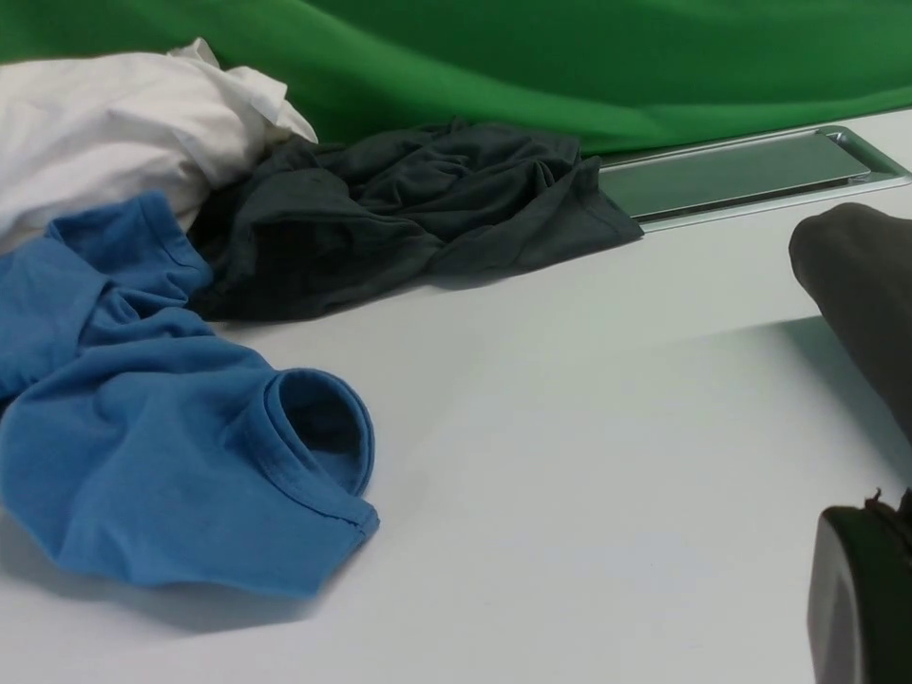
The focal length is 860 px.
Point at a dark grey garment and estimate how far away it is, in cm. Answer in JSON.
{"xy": [408, 218], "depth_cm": 51.0}
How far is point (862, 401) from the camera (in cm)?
37.4
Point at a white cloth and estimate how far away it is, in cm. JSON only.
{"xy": [95, 133], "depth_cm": 46.4}
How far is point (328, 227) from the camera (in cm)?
47.8
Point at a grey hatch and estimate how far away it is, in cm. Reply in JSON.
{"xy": [740, 176], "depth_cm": 59.0}
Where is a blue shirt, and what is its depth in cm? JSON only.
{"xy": [142, 437], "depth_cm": 34.6}
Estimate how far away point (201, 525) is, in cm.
32.6
